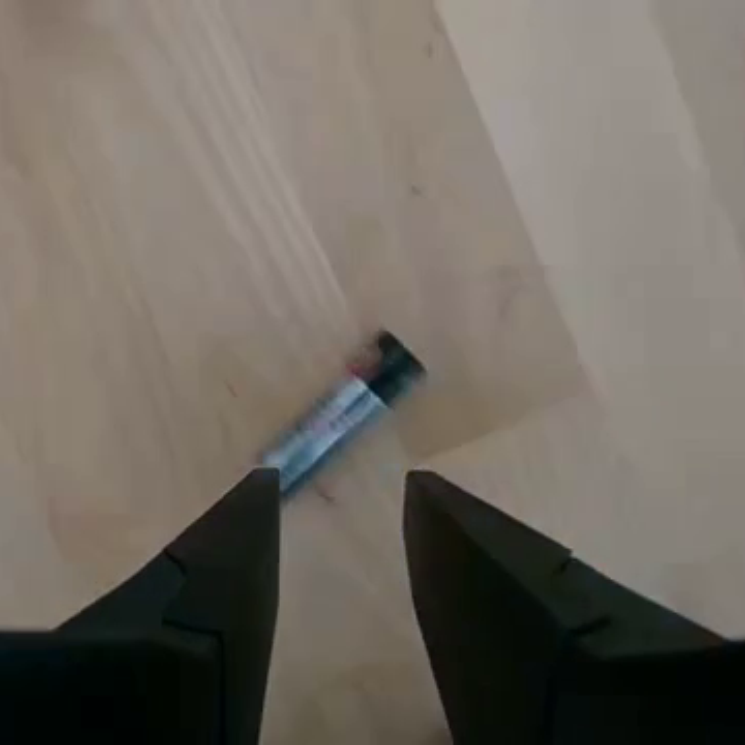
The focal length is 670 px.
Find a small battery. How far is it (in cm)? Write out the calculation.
Location: (388, 369)
Endpoints: (322, 398), (357, 433)
Apparent size = √((357 − 322)² + (433 − 398)²) = 49 px
Real size ≈ 1.2 cm
Depth = focal length × real size / apparent size = 670 × 1.2 / 49 = 16.4 cm
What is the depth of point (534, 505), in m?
0.169
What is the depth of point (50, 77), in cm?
16.6
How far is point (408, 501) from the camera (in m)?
0.102
